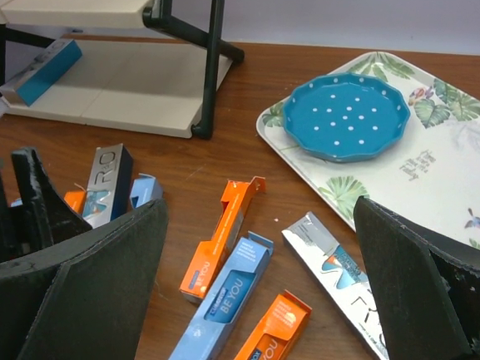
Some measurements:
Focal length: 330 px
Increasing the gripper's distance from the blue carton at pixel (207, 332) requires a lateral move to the right.
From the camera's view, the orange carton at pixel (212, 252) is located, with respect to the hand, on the left.
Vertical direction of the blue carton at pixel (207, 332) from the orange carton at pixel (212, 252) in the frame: down
